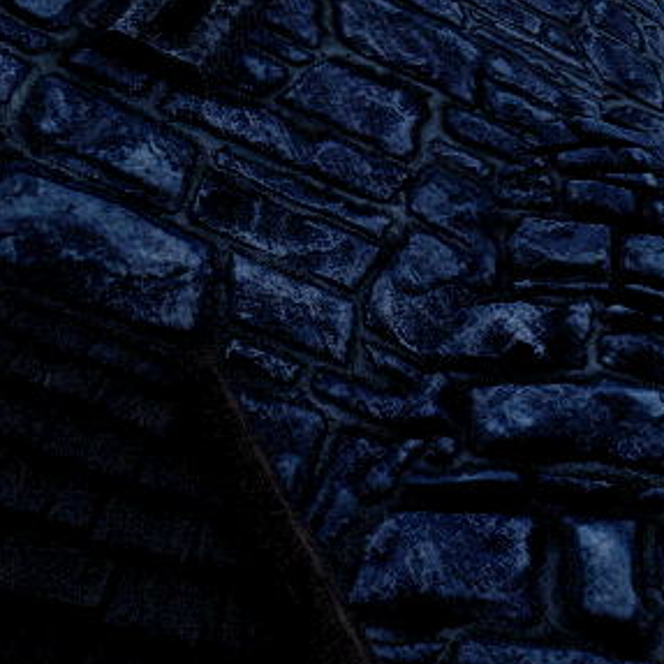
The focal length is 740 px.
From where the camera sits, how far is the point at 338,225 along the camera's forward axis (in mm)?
3803

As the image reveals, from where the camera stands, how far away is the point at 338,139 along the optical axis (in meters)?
4.13

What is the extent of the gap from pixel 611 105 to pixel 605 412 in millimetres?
3169

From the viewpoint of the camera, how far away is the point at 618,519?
2.78 m

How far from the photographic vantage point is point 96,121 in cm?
364

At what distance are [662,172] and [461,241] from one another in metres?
1.63

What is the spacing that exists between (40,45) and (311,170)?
1.50 m

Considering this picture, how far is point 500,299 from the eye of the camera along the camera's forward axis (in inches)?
150

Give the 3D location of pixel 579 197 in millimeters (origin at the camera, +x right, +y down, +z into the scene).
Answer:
(1467, -797, 4182)

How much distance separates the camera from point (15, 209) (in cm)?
326

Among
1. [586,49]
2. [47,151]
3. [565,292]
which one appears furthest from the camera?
[586,49]

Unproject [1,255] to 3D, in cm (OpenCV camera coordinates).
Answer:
(-133, -33, 314)

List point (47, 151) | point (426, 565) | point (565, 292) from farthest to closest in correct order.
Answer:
point (565, 292)
point (47, 151)
point (426, 565)

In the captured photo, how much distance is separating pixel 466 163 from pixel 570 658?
2858 mm

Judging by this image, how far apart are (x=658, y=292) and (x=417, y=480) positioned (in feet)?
5.59

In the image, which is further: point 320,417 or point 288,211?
point 288,211

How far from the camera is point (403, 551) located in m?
2.80

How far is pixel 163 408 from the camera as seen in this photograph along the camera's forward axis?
2.63 meters

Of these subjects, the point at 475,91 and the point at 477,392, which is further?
the point at 475,91

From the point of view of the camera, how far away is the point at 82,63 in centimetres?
380

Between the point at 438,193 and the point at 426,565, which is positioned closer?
the point at 426,565

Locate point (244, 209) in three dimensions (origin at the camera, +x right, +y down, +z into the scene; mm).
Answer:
(-422, -620, 3657)

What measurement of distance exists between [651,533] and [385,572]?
1.00 m
